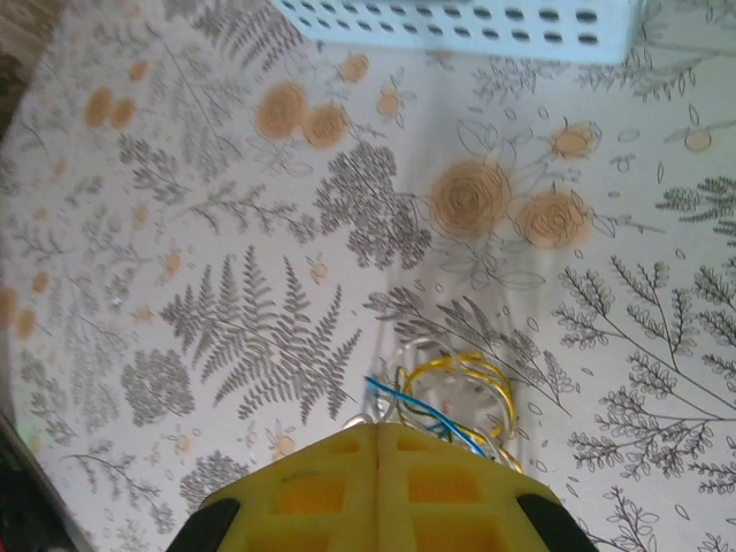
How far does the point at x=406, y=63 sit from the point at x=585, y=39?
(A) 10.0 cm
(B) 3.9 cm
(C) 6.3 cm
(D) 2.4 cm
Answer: (A)
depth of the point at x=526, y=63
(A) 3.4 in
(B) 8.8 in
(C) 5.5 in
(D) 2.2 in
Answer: (B)
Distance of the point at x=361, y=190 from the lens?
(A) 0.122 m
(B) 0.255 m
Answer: (B)
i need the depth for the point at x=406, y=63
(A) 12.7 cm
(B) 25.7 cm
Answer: (B)
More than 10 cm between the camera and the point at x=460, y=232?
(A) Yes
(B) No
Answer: (A)
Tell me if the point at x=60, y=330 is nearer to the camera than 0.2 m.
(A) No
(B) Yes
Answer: (A)
